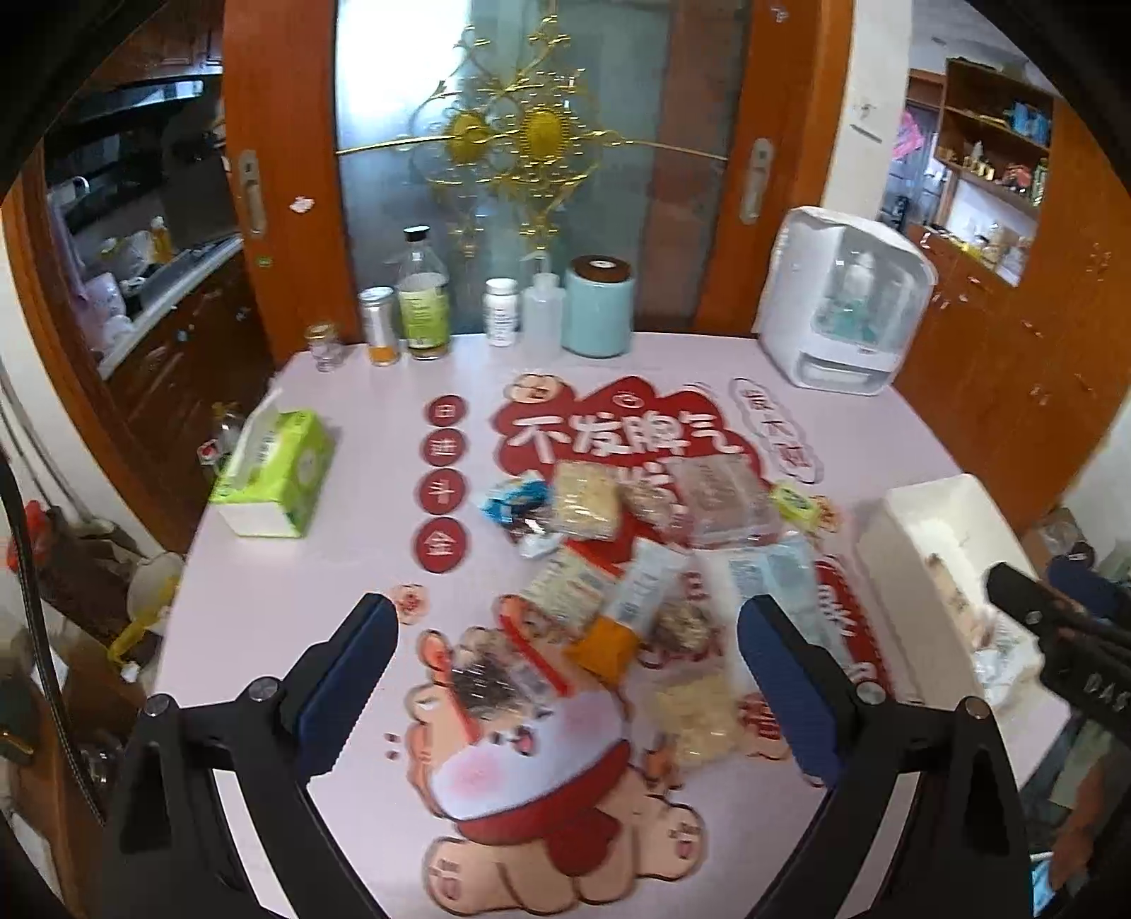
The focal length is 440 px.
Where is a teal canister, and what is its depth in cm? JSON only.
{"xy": [598, 305], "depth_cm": 55.9}
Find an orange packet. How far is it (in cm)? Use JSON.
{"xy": [605, 647], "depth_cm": 31.0}
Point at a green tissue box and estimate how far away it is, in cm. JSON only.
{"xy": [276, 474], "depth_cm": 34.7}
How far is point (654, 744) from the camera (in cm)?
27.8
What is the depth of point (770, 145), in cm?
47.3
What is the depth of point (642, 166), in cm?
52.3
